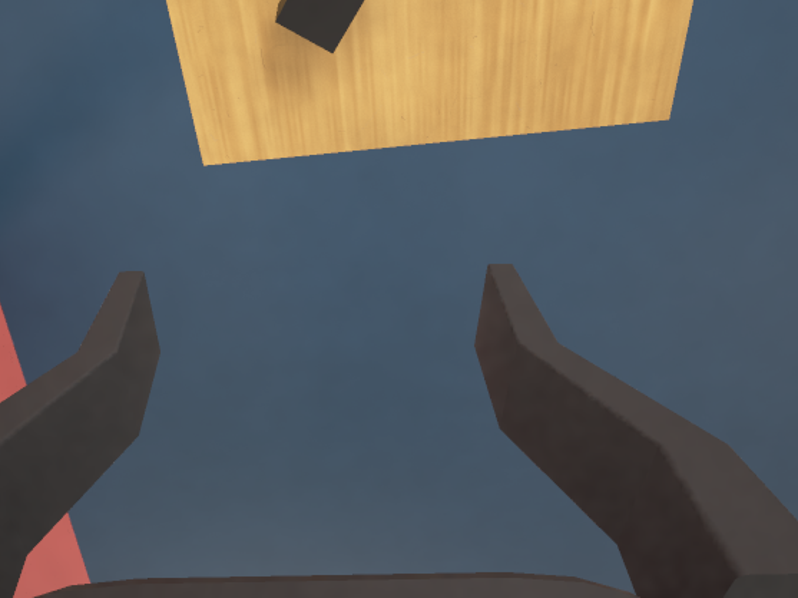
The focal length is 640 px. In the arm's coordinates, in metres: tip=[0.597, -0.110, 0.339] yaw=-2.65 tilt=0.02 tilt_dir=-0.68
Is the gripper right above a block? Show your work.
Block: at (320, 0)
Spot straight below the gripper: (313, 4)
Gap right in the picture ≈ 0.004 m
Gap up in the picture ≈ 0.003 m
Picture right, in the arm's axes = (cos(yaw), sin(yaw)) = (cos(-2.65), sin(-2.65)) = (-0.882, -0.472)
Picture up, in the arm's axes = (-sin(yaw), cos(yaw)) = (0.472, -0.882)
Move = gap right * picture right + gap up * picture up = 0.004 * (-0.882, -0.472) + 0.003 * (0.472, -0.882) = (-0.002, -0.005) m
New position = tip + move = (0.597, -0.110) + (-0.002, -0.005) = (0.595, -0.115) m
Length of the move = sqrt((-0.002)^2 + (-0.005)^2) = 0.005 m
Lined up (within 0.02 m)? 0.005 < 0.02, so yes
